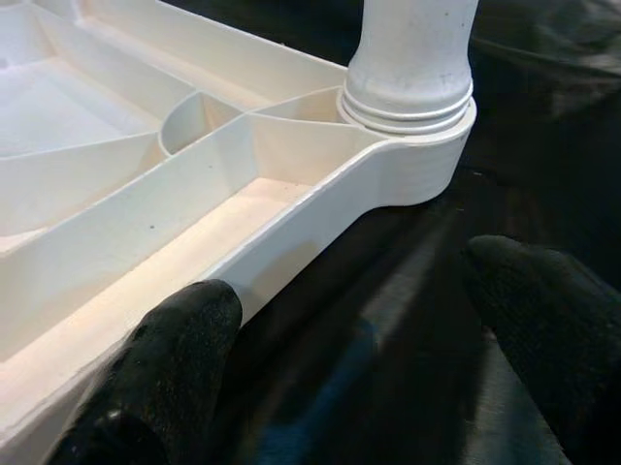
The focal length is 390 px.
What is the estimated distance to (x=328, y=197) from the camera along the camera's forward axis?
0.437ft

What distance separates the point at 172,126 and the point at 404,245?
0.123 meters

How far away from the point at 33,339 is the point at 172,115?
0.366 feet

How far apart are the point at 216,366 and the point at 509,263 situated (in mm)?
66

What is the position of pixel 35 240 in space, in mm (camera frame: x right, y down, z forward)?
(-88, 4, 126)

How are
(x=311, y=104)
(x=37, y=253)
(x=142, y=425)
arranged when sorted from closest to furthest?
(x=142, y=425), (x=37, y=253), (x=311, y=104)

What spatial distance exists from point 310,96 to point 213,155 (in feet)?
0.187

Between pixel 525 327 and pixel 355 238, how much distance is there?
0.093m

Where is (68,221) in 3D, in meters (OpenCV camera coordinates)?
(-0.081, -0.002, 0.132)

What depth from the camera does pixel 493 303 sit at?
88mm

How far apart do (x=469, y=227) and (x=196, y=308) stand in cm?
13.8

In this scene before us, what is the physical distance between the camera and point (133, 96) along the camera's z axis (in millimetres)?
241

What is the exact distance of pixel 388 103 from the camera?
0.155 meters

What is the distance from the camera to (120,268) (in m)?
0.152

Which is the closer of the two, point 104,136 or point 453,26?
point 453,26

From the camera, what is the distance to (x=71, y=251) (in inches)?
5.34

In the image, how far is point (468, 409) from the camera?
12.1 centimetres

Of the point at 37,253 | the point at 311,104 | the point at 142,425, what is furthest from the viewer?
the point at 311,104

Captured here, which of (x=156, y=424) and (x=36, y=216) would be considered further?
(x=36, y=216)

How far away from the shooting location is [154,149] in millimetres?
184

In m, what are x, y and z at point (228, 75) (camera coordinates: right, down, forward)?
(-0.053, -0.097, 0.250)

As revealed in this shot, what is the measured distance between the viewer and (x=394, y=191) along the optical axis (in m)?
0.169

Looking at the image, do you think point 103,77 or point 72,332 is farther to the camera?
point 103,77
